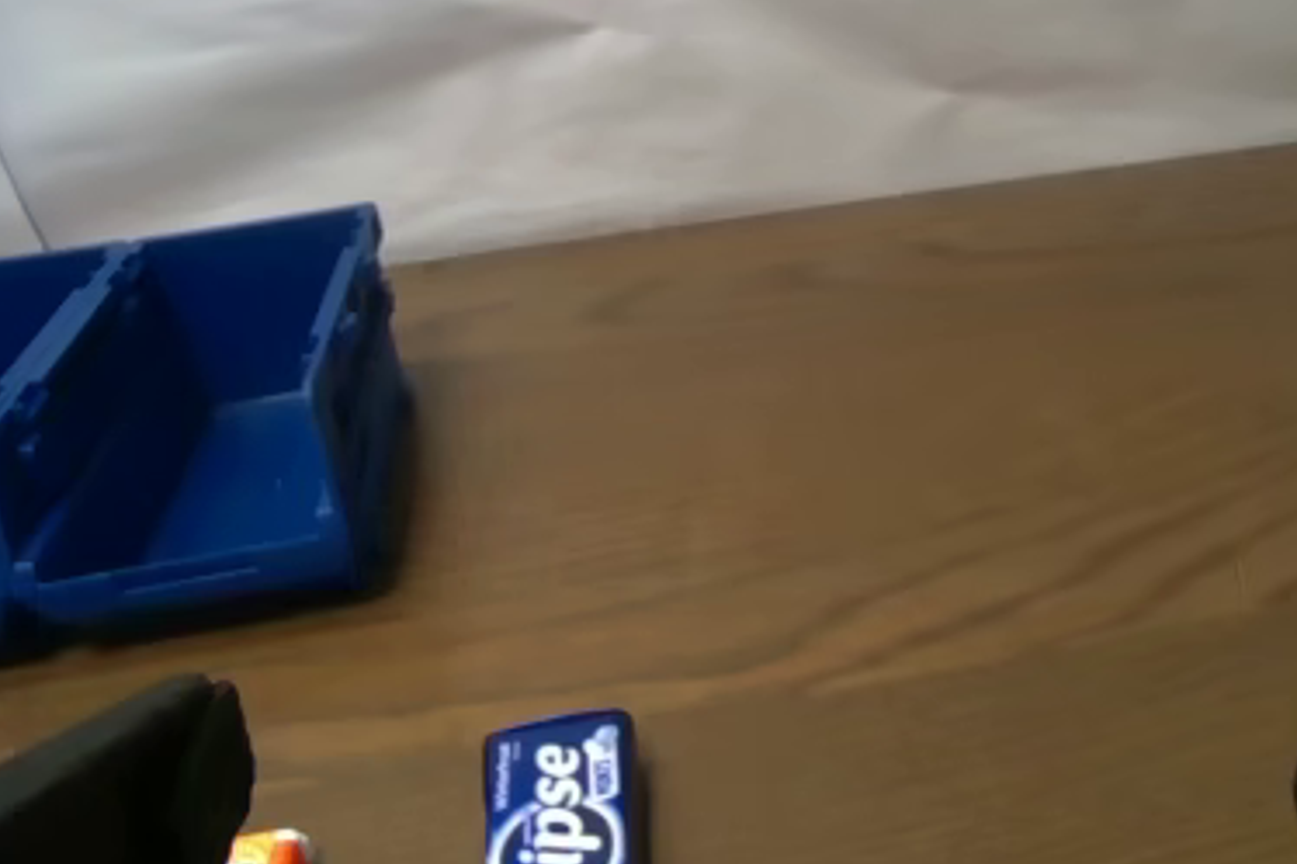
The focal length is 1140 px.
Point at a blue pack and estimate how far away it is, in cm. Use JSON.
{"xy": [563, 799], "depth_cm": 27.5}
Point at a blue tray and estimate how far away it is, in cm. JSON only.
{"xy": [71, 435], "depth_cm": 37.3}
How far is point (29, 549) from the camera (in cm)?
34.1
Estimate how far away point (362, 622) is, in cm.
36.7
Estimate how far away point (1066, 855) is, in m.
0.28
